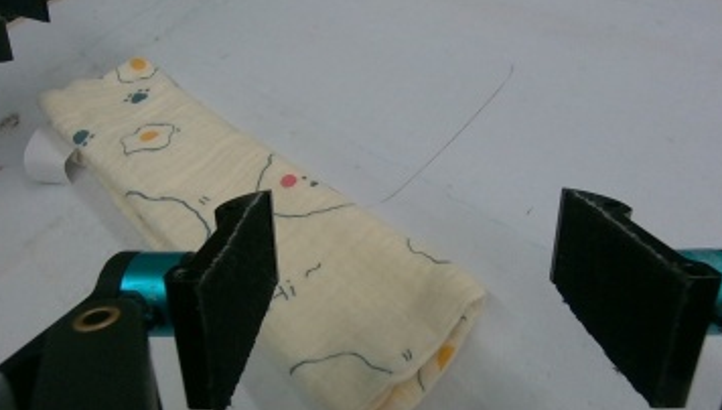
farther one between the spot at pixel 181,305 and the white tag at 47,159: the white tag at 47,159
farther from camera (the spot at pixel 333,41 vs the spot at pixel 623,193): the spot at pixel 333,41
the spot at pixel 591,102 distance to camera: 22.1 cm
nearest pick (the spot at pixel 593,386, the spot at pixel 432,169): the spot at pixel 593,386
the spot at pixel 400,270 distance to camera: 16.8 cm
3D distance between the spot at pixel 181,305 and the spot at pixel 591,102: 22.1 cm
